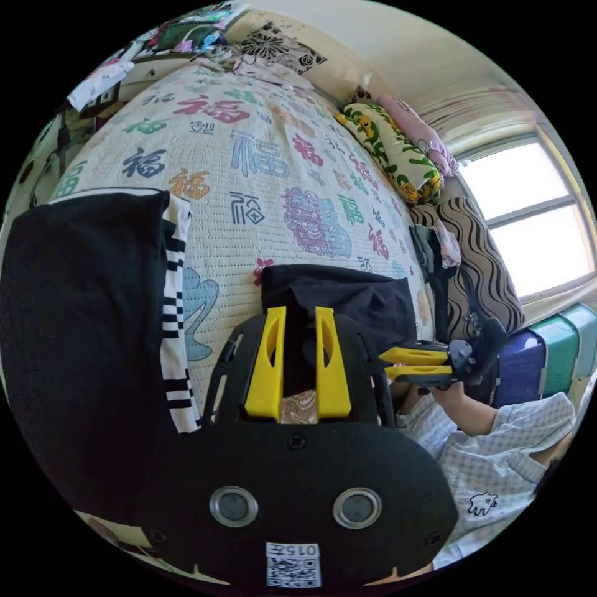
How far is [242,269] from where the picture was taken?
0.744 feet

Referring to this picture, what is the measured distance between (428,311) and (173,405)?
955 mm

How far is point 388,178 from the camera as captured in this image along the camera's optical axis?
3.010 feet

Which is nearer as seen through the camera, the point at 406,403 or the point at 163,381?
the point at 163,381

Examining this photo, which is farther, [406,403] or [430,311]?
[430,311]

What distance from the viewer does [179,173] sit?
181mm

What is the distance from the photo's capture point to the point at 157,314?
0.120m

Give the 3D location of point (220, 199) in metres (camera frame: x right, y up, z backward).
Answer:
(-0.124, 0.159, -0.220)

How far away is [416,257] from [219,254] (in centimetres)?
91.8

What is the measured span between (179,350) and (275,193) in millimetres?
300

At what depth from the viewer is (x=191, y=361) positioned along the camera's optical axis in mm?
169

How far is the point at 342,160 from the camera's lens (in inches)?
20.33

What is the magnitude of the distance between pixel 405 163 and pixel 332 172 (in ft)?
2.649

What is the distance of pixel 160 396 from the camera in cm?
12.3

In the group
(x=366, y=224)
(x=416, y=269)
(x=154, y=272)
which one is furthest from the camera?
(x=416, y=269)

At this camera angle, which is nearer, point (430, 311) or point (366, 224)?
point (366, 224)

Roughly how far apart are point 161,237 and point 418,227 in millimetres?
1131

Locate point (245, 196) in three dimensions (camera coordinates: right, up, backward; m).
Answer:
(-0.093, 0.178, -0.246)

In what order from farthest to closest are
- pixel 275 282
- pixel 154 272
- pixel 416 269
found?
pixel 416 269, pixel 275 282, pixel 154 272

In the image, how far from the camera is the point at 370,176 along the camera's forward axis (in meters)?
0.663

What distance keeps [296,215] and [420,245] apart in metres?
0.850

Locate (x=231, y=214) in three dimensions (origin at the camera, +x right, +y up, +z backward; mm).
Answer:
(-106, 133, -228)

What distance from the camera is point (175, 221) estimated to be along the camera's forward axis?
12.7cm
